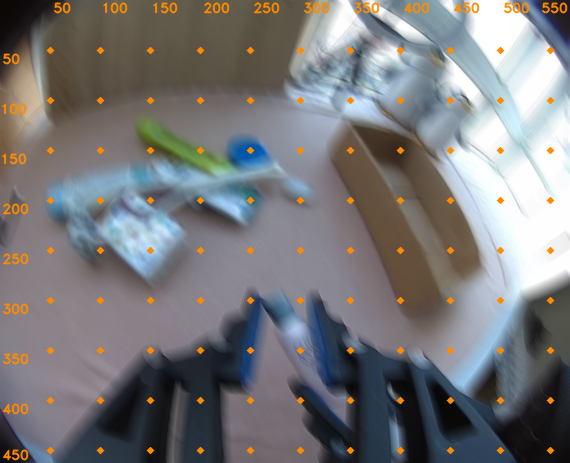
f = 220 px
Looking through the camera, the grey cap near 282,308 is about 12 cm away.
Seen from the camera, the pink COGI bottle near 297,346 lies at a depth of 11 cm.
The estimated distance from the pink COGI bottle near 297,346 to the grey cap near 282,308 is 2 cm.
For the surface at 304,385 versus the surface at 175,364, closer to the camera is the surface at 175,364.
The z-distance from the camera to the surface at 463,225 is 27 cm.
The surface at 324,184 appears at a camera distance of 28 cm.
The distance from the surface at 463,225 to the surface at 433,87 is 43 cm.
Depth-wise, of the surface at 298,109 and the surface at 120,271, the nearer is the surface at 120,271.
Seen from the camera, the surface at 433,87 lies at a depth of 38 cm.
